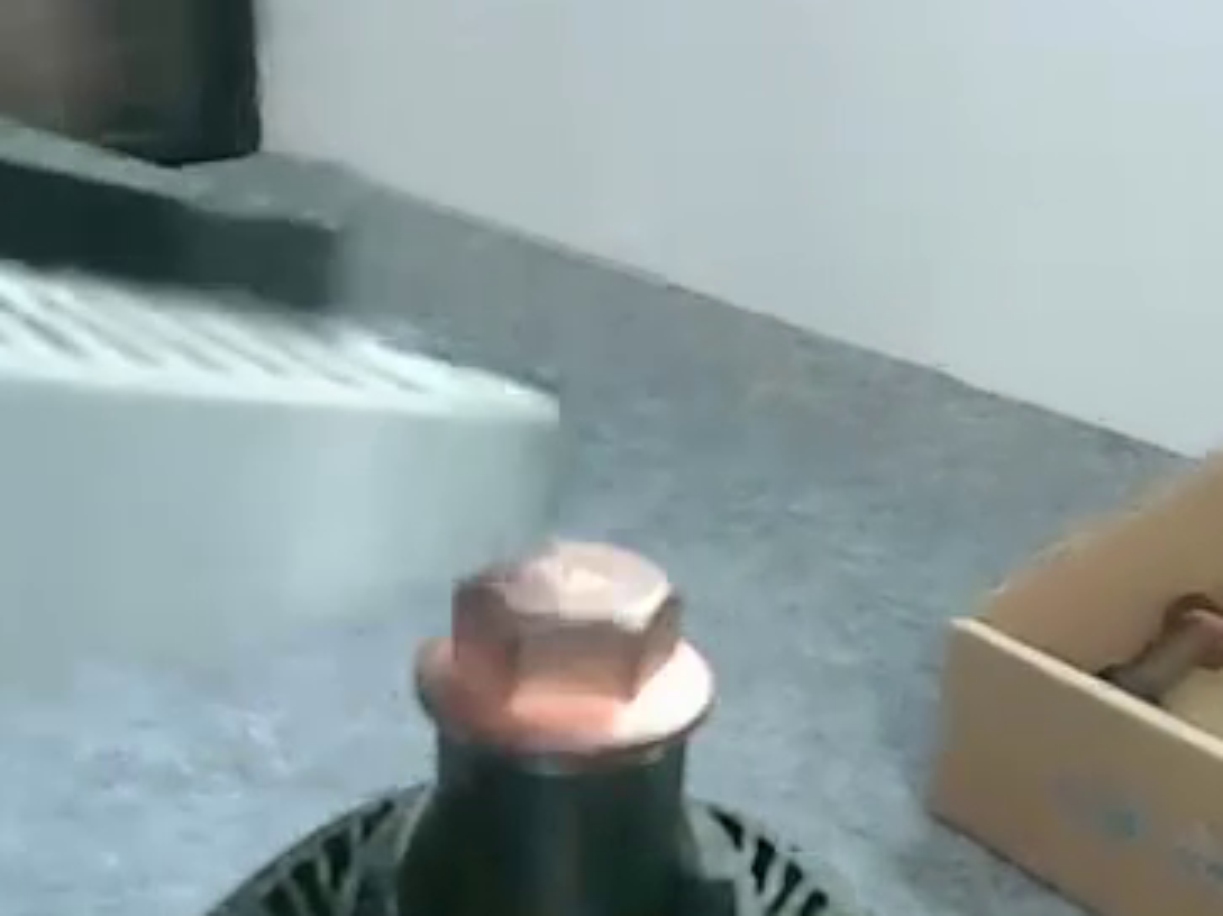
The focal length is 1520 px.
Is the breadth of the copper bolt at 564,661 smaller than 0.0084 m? no
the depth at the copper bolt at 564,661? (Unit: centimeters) 10.4 cm, roughly.
